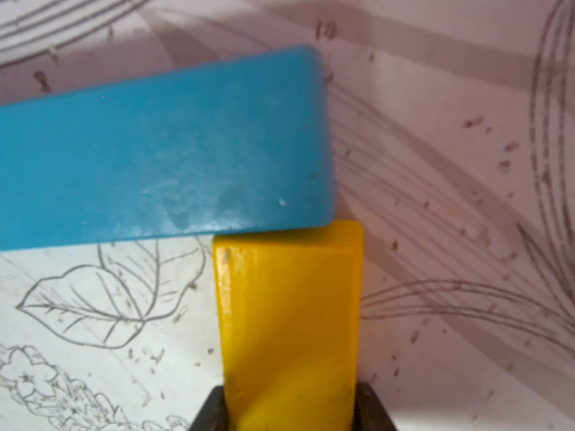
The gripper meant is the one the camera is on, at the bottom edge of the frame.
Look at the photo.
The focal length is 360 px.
Compute the up-down displacement of the blue block @ 194,150 from the gripper's pointing axis in the gripper frame.
Up: 66 millimeters
Tell me how far into the scene the blue block @ 194,150 sits, measured from the camera.
About 68 millimeters
is the blue block @ 194,150 more right than the gripper fingers
Return a boolean.
False
What is the yellow block @ 287,278's position relative to the fingertips, in the tool frame?
Left: 2 millimeters, up: 42 millimeters, back: 3 millimeters
